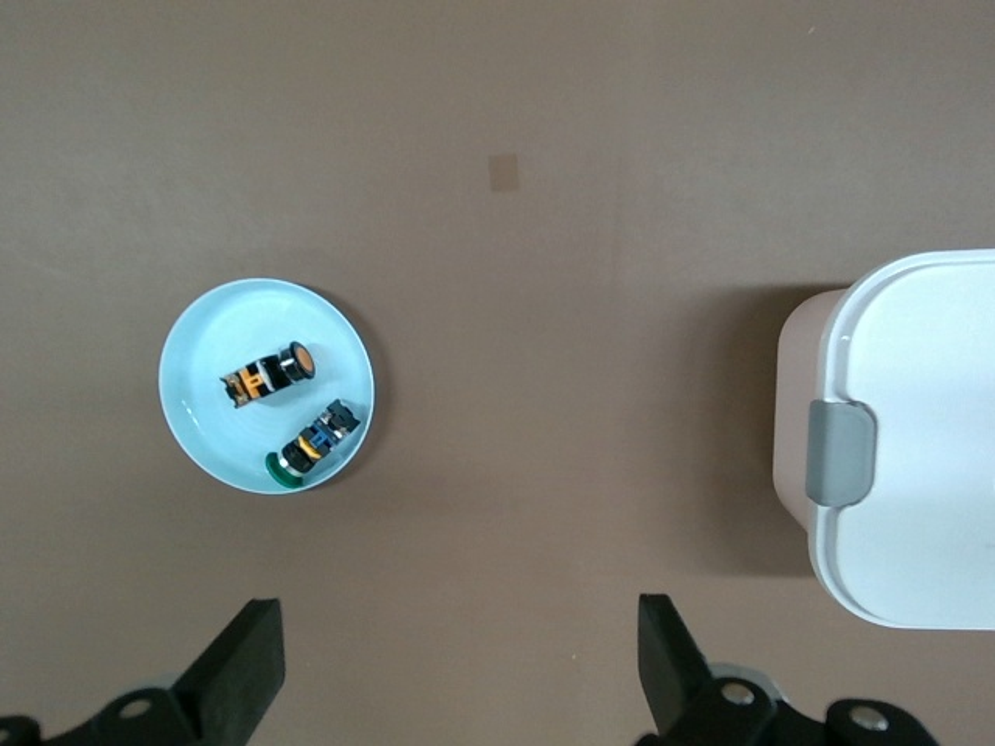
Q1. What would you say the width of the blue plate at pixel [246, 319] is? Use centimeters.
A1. 18.8

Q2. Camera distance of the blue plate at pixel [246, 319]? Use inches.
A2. 20.5

